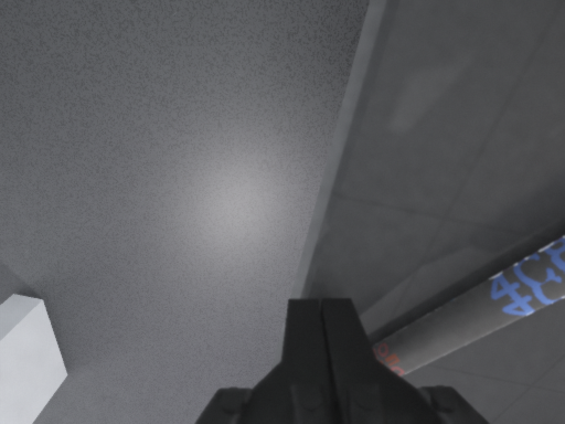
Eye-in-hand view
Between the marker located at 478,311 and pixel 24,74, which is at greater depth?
Pixel 24,74

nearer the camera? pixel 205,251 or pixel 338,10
Pixel 338,10

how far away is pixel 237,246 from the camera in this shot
107.8 cm

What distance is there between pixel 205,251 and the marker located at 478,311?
108.2 cm

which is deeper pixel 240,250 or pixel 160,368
Pixel 160,368

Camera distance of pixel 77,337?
144.8 cm

